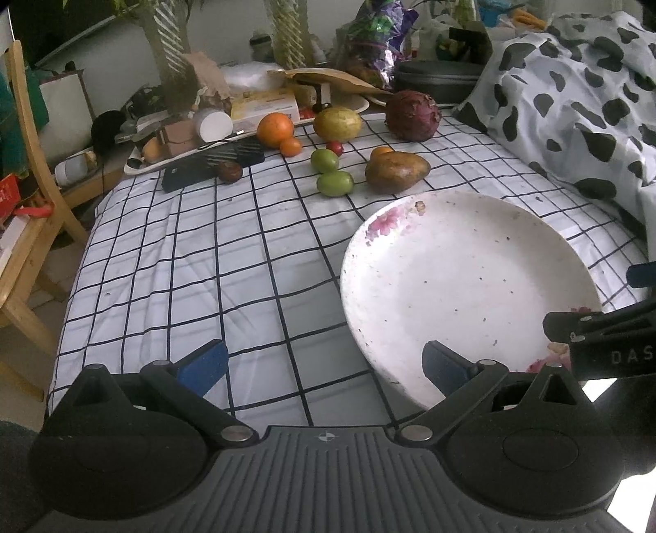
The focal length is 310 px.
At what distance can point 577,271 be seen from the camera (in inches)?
7.18

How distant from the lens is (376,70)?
44.5 cm

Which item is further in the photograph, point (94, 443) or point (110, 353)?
point (110, 353)

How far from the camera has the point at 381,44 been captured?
421 millimetres

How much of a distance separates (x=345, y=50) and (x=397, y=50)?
99mm

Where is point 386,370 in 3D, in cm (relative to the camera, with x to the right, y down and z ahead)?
(3.3, 5.2, 15.6)

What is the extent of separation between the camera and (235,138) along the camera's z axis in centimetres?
40.4

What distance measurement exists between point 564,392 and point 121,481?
11.2cm

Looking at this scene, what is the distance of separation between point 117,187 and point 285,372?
0.415 meters

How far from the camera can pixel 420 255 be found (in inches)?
9.41

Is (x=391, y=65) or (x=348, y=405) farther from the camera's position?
(x=391, y=65)

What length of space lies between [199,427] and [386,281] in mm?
180

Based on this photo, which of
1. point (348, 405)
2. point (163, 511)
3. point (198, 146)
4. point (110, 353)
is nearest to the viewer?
point (163, 511)

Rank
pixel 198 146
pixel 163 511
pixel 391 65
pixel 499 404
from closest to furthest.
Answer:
pixel 163 511
pixel 499 404
pixel 198 146
pixel 391 65

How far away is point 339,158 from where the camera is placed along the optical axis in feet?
1.199

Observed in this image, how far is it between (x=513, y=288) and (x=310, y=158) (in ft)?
0.833

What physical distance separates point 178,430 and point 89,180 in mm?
908

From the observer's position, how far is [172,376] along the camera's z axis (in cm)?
8.3

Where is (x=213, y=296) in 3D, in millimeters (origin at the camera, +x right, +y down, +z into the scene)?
(-91, 19, 237)

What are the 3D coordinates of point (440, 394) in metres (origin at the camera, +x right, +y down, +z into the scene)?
(0.066, 0.069, 0.155)

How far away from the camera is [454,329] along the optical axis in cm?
19.2

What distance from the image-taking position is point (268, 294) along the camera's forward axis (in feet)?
0.768
